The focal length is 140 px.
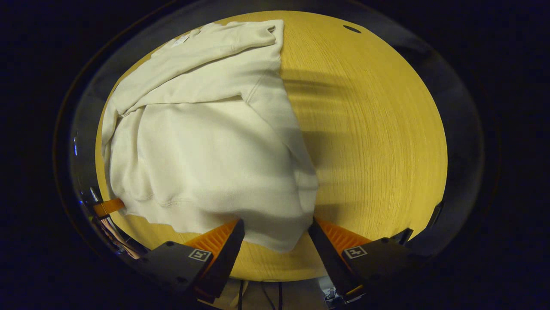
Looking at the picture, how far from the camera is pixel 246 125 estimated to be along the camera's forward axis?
13.2 cm

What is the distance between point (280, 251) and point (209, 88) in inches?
9.29

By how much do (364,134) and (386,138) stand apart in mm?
39

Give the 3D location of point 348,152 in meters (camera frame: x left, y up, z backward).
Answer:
(-0.081, 0.008, -0.138)

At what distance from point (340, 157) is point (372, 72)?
0.574 ft

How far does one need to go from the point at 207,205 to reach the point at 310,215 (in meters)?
0.110

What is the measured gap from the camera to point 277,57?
0.134 meters

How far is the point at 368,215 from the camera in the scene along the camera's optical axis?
0.449 ft

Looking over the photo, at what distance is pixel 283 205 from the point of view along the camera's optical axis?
128mm

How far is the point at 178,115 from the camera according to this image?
126mm

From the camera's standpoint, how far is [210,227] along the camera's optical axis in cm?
12.8

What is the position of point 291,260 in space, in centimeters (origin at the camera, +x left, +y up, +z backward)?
(-2.1, -16.1, -14.0)

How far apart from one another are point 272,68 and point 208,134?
11.6 cm

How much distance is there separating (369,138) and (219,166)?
0.569 ft

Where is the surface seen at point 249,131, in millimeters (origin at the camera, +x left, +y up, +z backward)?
(26, 30, -132)

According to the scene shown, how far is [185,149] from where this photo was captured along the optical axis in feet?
0.425

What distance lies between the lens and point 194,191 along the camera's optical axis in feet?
0.417

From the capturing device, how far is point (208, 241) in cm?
8.2
